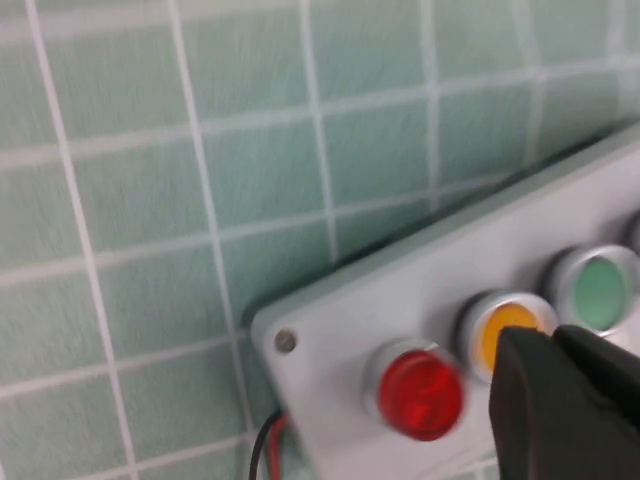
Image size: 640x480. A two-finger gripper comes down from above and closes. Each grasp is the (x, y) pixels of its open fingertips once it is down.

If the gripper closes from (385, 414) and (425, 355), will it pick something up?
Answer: No

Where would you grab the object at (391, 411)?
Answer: [[353, 446], [456, 324]]

